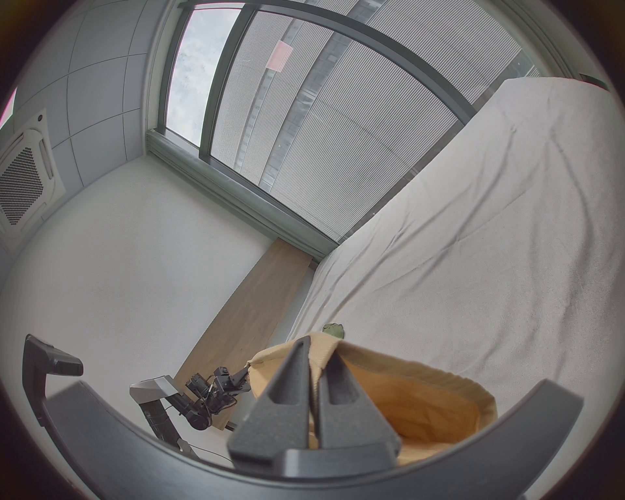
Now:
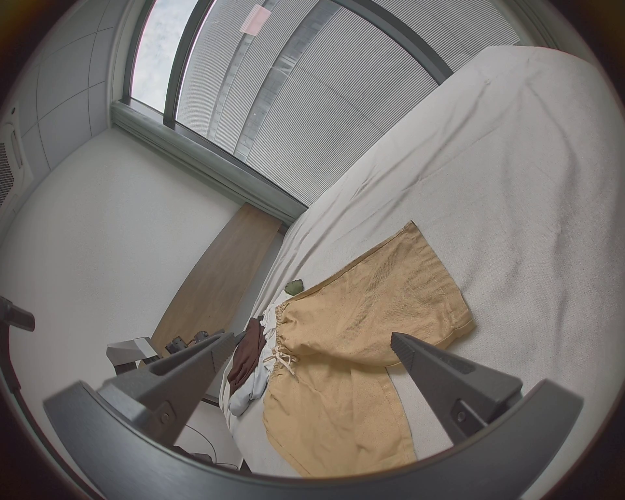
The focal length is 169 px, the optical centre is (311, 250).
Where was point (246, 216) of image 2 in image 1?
[278, 252]
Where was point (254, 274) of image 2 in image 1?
[285, 309]
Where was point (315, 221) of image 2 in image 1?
[350, 262]
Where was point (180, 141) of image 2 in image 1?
[213, 174]
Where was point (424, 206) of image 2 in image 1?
[462, 269]
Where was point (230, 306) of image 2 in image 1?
[262, 340]
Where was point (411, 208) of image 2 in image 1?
[451, 269]
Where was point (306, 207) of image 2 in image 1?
[335, 243]
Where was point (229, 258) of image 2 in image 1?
[262, 293]
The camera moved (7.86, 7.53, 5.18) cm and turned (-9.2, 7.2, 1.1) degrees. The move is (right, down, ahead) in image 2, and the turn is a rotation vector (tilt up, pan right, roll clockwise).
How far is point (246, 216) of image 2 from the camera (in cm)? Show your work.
In image 1: (278, 252)
Lens distortion: small
Corrected for the turn = (278, 252) rotated by (9.2, -7.2, -1.1) degrees = (255, 225)
Parallax in x = 255 − 246 = 9 px, too small to triangulate
Depth by eye ≈ 138.0 cm
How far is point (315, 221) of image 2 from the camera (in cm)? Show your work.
In image 1: (350, 262)
Lens distortion: small
Corrected for the turn = (350, 262) rotated by (9.2, -7.2, -1.1) degrees = (328, 234)
Parallax in x = 328 − 315 = 13 px
Pixels from centre = 328 − 311 = 17 px
Depth = (focal length × move right − pixels from centre × move ahead) ÷ parallax = (169 × 7.86 − 17 × 5.18) ÷ 13 = (1328.34 − 88.06) ÷ 13 = 1240.28 ÷ 13 = 95.4 cm
